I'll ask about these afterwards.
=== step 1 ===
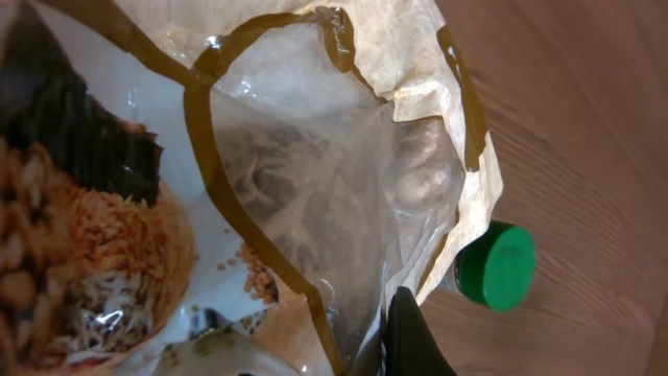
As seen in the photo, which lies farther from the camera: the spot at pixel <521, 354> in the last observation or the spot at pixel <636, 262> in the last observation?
That would be the spot at pixel <636, 262> in the last observation.
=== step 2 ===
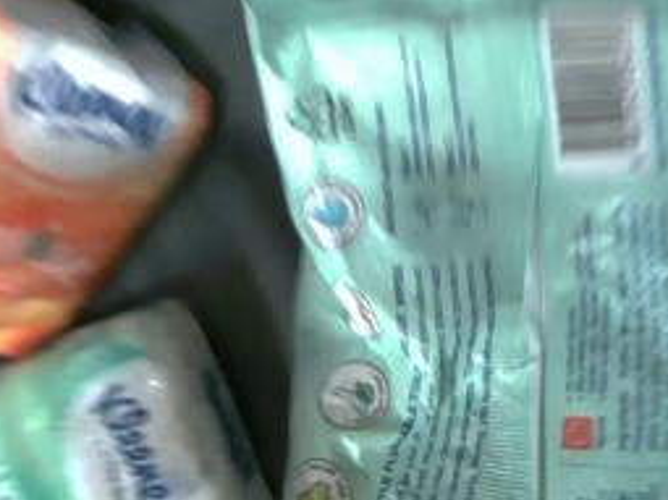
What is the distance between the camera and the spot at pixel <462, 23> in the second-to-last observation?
Around 0.313 m.
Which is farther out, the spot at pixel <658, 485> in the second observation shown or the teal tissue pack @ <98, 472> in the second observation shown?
The teal tissue pack @ <98, 472> in the second observation shown is the more distant one.
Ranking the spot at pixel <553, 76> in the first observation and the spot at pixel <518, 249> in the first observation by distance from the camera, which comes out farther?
The spot at pixel <553, 76> in the first observation sits farther back.
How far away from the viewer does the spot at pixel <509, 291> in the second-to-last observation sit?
Estimated at 0.257 m.
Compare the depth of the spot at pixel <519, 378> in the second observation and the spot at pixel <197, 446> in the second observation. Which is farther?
The spot at pixel <197, 446> in the second observation is further.
